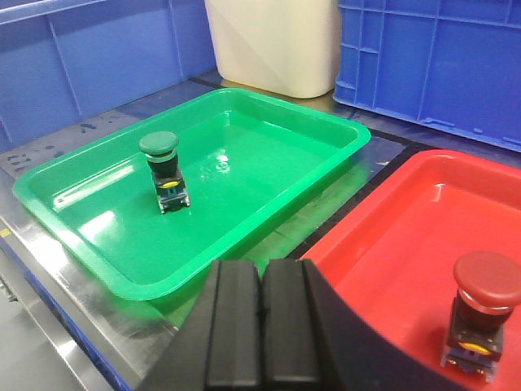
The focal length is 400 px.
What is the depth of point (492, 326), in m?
0.228
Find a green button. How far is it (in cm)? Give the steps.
Location: (158, 142)
Edge pixels: (139, 143), (177, 143)
Size in the image = 177 - 139 = 38 px
Actual size ≈ 3.5 cm
Distance = focal length · actual size / size in the image = 400 · 3.5 / 38 = 36.8 cm
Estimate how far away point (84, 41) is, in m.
0.558
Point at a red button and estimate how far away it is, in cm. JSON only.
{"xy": [489, 276], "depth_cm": 22.1}
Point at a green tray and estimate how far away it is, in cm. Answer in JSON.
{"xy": [254, 150], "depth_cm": 49.8}
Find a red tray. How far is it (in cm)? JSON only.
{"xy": [449, 204], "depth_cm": 38.5}
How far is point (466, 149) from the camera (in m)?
0.466
